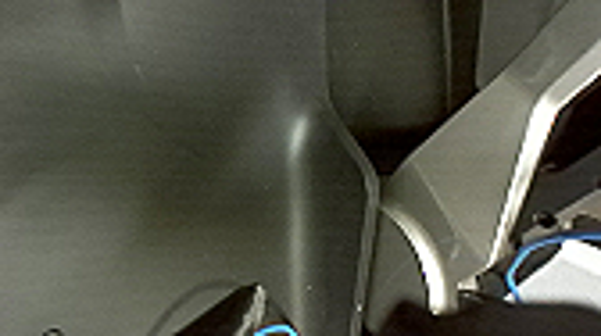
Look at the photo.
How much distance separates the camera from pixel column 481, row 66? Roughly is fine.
0.33 metres from the camera.

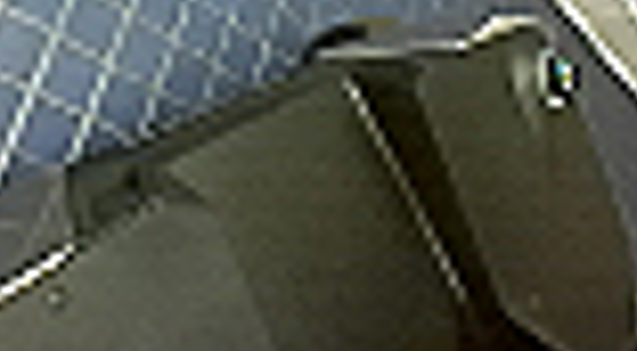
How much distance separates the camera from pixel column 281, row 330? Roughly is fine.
0.44 metres from the camera.

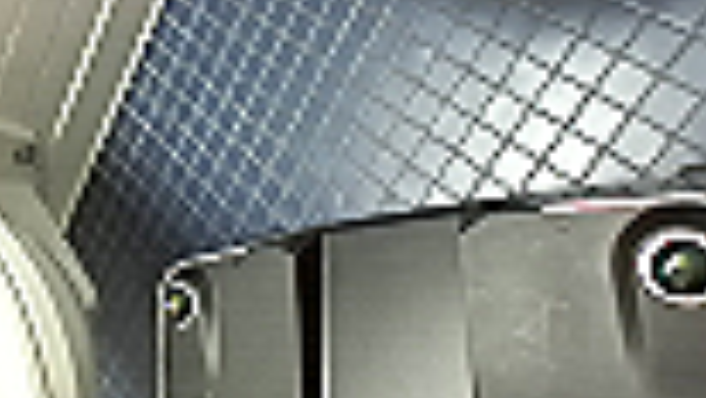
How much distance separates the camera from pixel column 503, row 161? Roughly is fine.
0.84 metres from the camera.

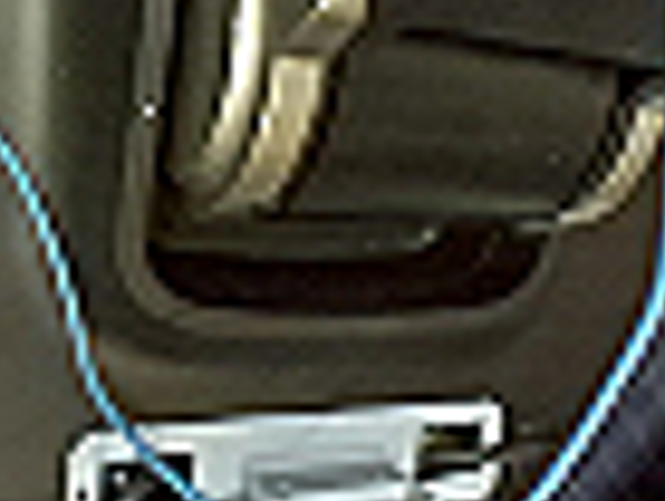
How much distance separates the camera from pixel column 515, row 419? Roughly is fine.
0.46 metres from the camera.

